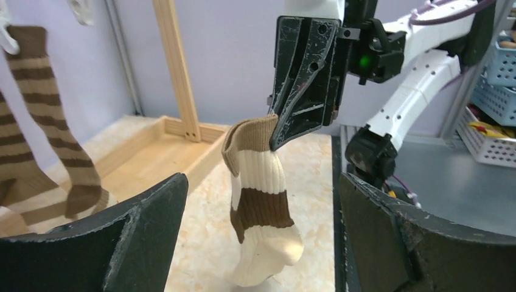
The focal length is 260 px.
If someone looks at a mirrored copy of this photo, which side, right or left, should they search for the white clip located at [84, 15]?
right
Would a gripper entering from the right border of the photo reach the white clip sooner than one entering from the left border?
no
